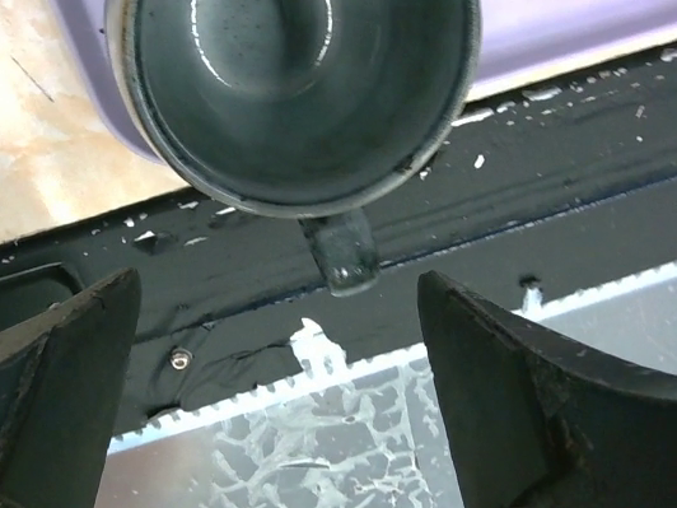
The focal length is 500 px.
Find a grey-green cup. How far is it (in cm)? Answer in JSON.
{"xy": [295, 51], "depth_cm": 17.7}
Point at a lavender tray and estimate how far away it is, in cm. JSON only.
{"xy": [575, 0], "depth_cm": 19.9}
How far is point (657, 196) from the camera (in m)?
0.245
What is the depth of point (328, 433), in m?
0.284
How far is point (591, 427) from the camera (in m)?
0.065
